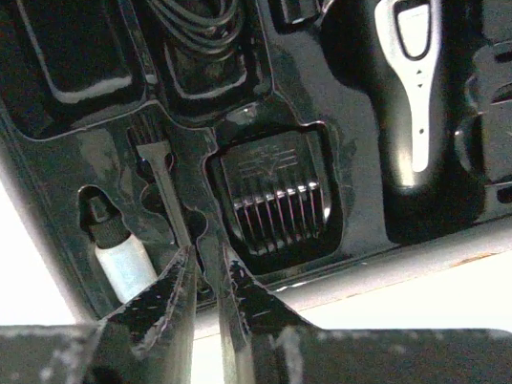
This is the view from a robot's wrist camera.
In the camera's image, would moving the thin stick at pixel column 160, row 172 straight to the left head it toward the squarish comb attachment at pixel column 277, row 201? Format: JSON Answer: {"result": "no"}
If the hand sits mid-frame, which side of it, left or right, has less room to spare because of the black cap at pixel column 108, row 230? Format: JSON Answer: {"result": "left"}
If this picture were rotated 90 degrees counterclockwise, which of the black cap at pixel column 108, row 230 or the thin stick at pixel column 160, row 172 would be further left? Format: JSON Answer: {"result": "the thin stick"}
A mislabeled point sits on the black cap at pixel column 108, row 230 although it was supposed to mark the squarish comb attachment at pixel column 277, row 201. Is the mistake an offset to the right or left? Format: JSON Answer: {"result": "left"}
